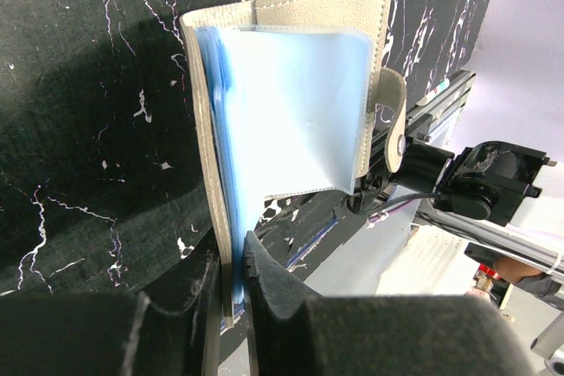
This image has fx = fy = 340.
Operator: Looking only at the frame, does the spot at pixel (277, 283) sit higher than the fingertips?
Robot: no
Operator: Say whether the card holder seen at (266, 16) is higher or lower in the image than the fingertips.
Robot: higher
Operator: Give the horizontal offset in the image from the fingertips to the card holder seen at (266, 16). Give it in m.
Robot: right by 0.014 m
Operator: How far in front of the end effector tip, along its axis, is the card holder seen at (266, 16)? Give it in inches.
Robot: 2.1 in
